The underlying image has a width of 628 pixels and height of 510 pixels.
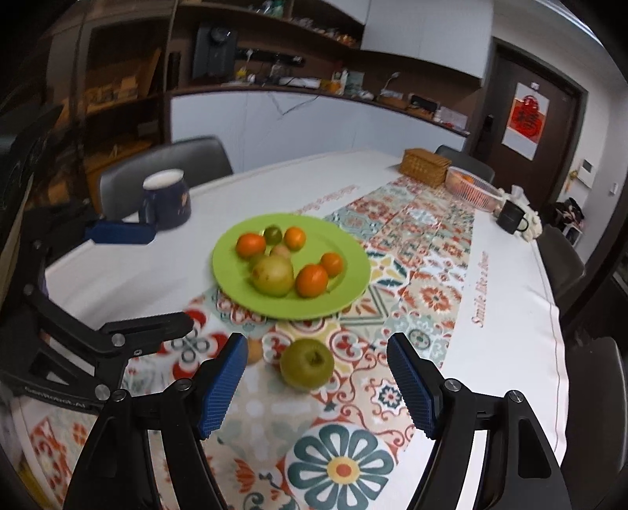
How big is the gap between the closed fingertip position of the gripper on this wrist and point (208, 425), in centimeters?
7.8

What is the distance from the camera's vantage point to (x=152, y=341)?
9.9 cm

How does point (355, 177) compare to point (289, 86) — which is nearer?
point (355, 177)

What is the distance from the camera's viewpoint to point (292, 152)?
138.5cm

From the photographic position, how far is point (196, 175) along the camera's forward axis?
0.526m

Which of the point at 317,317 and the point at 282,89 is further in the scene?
the point at 282,89

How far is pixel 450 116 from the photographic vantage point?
1.479 meters

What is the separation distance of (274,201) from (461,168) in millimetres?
1088

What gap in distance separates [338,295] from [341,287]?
0.056 ft

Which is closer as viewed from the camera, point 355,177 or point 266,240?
point 266,240

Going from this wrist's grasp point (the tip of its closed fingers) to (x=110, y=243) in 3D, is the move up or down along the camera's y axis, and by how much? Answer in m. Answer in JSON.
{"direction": "up", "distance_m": 0.056}

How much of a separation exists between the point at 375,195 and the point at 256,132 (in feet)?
2.813

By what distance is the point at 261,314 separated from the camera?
0.898ft

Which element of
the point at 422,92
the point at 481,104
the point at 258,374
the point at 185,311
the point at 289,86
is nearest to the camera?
the point at 258,374

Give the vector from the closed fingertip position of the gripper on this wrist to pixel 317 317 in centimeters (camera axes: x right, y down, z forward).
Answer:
(-0.1, 1.4, 13.1)

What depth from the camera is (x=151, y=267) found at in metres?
0.298

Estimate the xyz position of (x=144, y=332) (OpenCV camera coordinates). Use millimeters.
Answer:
(-87, 31, 96)

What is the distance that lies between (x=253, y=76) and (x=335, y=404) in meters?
1.601

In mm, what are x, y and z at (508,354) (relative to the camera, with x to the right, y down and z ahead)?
(291, 129, 267)

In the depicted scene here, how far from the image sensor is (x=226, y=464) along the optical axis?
5.72 inches

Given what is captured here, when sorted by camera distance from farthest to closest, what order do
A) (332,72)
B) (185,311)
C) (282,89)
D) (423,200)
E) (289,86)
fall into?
(332,72), (289,86), (282,89), (423,200), (185,311)

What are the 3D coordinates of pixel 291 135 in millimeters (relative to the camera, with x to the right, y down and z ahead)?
(-157, -811, 1289)

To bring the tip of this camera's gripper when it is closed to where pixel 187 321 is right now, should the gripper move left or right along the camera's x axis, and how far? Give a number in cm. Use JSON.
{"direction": "left", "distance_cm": 7.4}

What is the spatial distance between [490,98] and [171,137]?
2.372 metres

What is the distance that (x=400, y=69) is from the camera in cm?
149.5

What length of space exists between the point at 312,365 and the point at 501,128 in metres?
2.406

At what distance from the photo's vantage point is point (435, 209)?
607 millimetres
